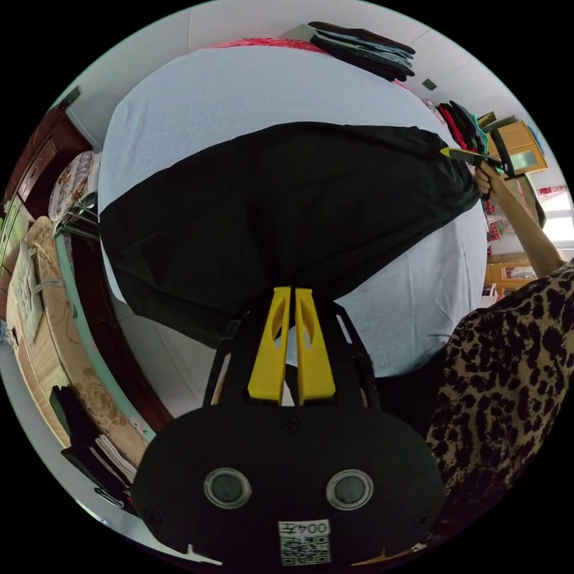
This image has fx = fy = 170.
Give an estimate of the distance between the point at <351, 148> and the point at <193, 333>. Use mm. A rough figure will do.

318

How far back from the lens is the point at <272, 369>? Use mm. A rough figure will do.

68

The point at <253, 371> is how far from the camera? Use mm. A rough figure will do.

67

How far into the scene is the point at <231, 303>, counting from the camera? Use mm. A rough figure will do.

157

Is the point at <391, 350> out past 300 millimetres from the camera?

no

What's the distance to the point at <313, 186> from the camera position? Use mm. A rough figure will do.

165

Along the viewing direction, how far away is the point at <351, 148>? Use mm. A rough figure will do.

177

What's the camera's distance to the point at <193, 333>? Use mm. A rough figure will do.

166

